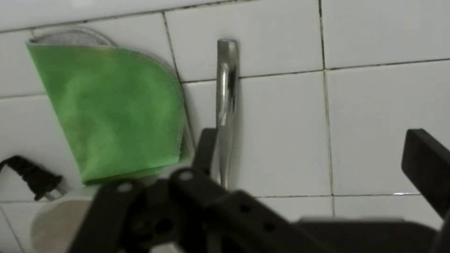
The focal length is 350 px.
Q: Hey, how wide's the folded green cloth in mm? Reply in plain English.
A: Around 104mm, I'd say.
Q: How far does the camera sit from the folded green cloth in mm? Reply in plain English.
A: The depth is 266mm.
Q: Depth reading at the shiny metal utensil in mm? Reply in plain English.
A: 257mm from the camera.
